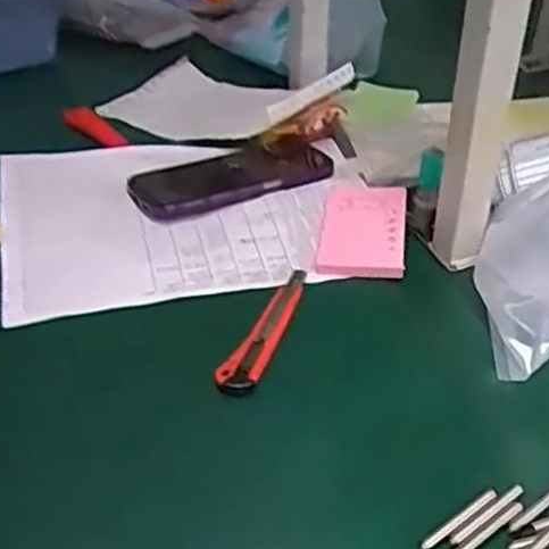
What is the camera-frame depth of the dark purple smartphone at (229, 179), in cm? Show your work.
Opposite edges: (134, 204), (323, 152)
Actual size across the line of sight ≈ 16.9 cm
Apparent size = sqrt((323 - 134)^2 + (204 - 152)^2) = 196 px
Focal length ≈ 770 px
Distance from the camera = focal length * actual size / apparent size = 770 * 16.9 / 196 = 66.4 cm
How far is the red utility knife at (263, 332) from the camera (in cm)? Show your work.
Opposite edges: (305, 274), (217, 388)
Actual size across the line of sight ≈ 10.1 cm
Apparent size = sqrt((305 - 217)^2 + (388 - 274)^2) = 144 px
Distance from the camera = focal length * actual size / apparent size = 770 * 10.1 / 144 = 54.0 cm
